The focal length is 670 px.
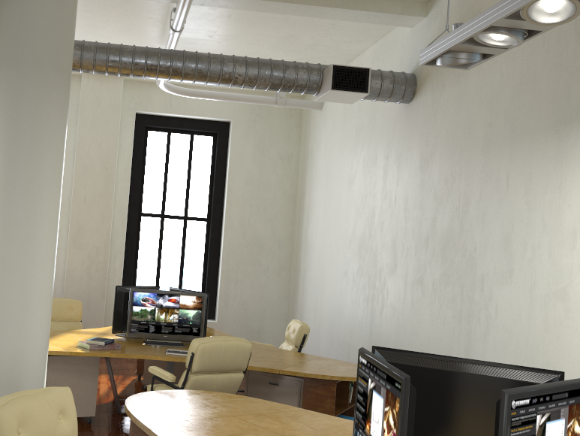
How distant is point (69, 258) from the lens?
998 cm

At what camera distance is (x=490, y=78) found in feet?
19.9

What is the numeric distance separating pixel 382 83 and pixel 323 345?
3792mm

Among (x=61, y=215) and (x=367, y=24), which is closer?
(x=367, y=24)

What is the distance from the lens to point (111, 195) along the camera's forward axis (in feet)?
33.5

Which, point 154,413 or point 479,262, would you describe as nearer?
point 154,413

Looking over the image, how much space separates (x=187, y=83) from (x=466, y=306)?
20.6 ft

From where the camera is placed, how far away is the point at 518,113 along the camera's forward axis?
5.64 metres

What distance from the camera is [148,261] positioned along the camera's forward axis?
18146 mm

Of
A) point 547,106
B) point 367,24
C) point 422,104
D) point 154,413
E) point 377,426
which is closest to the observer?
point 377,426

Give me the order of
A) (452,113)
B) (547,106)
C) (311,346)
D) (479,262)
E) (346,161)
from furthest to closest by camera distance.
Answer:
1. (311,346)
2. (346,161)
3. (452,113)
4. (479,262)
5. (547,106)

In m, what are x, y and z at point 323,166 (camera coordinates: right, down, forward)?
(0.46, -0.75, 10.04)

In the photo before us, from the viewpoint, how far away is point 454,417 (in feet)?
10.6

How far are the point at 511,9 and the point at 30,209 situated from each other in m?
2.77

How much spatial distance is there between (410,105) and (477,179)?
166cm

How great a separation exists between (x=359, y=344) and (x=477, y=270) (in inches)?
101

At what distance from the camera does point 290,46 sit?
8738 millimetres

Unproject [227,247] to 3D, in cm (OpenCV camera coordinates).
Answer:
(-101, 49, 1092)

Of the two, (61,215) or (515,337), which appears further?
(61,215)

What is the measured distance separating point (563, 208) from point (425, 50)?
167 cm

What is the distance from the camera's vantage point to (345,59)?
9.27m

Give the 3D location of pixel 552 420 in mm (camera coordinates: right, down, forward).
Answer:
(955, 757, 2735)

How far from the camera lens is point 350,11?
282 inches
